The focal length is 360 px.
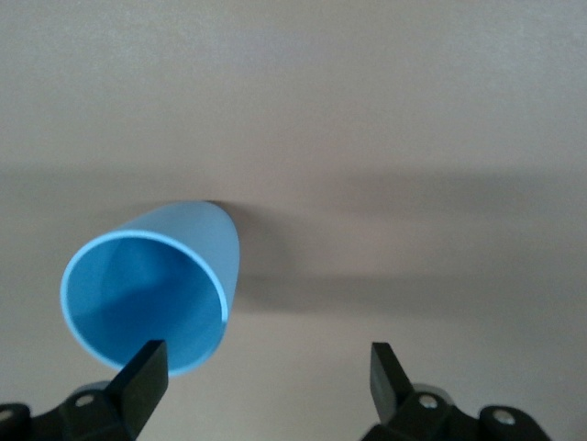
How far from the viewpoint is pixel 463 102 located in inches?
9.08

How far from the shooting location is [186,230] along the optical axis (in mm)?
177

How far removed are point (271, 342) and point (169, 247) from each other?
0.112 meters

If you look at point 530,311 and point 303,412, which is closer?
point 530,311

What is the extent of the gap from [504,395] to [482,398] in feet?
0.061

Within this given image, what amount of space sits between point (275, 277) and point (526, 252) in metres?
0.188

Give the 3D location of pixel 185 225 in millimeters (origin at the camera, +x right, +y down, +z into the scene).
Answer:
(-57, 2, 183)

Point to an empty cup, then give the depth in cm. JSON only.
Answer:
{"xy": [156, 286], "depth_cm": 23.8}

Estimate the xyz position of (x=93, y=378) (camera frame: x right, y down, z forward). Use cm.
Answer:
(-17.9, 13.8, 30.9)

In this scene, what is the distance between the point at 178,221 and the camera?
187mm

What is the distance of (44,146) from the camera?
0.810ft

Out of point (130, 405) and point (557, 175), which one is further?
point (557, 175)

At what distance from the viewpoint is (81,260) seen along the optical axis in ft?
0.538

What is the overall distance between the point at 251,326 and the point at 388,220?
0.137m

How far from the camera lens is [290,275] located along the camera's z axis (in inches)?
10.71

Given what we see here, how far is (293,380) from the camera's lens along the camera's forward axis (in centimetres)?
30.3

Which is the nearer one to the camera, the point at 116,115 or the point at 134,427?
the point at 134,427

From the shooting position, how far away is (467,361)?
292 mm
